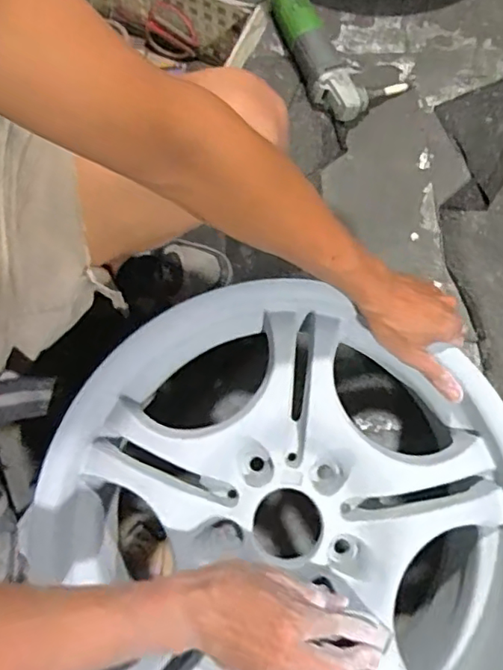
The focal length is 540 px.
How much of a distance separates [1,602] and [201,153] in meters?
0.34

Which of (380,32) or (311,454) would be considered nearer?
(311,454)

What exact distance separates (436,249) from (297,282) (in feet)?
1.09

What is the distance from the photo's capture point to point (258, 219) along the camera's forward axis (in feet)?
1.24

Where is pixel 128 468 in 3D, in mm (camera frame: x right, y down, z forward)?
(-116, 121, 545)

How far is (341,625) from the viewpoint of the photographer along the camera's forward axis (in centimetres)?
50.1

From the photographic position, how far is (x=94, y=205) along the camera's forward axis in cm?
44.6

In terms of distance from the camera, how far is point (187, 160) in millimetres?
322

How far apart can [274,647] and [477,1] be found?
93.0cm

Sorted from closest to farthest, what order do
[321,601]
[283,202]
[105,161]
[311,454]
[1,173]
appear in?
1. [105,161]
2. [283,202]
3. [1,173]
4. [321,601]
5. [311,454]

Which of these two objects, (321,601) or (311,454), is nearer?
(321,601)

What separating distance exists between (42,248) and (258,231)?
208 mm

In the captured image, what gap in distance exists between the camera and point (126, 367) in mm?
546

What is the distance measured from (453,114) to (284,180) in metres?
0.56

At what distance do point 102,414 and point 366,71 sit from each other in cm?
63.8

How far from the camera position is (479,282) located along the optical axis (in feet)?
2.49

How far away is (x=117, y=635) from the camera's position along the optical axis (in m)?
0.45

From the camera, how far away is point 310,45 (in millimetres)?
760

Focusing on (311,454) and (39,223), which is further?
(311,454)

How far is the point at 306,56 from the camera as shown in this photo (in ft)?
2.50

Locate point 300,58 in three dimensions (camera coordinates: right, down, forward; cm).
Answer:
(7.6, -42.6, 77.7)

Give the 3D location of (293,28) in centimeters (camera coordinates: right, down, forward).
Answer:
(6.4, -47.4, 77.4)

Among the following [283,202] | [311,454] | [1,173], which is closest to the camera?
[283,202]
